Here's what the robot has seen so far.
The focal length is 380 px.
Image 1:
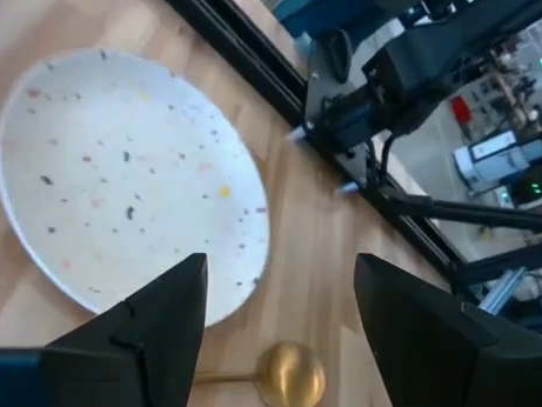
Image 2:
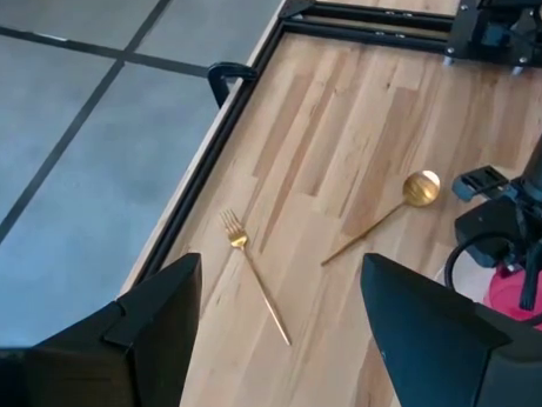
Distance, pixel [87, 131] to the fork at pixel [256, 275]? Looks like 1.820 meters.
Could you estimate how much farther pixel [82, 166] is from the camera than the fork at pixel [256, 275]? 1.343 meters.
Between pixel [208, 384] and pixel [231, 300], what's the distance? About 0.114 meters.
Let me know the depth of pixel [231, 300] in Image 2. Approximately 0.550 meters.
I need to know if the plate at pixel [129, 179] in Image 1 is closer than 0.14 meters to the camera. no
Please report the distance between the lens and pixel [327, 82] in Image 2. Pixel [327, 82] in Image 2 sits about 0.710 meters away.
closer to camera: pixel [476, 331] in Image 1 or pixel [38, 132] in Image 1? Pixel [476, 331] in Image 1, by the look of it.
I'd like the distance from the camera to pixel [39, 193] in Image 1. About 0.211 meters from the camera.
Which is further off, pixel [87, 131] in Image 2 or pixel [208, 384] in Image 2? Looks like pixel [87, 131] in Image 2.
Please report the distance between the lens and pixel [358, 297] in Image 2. Around 0.526 meters.
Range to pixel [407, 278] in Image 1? About 0.089 meters from the camera.
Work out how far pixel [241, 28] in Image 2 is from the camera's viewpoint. I'd estimate 2.213 meters.
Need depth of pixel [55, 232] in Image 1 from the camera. The depth is 0.209 meters.
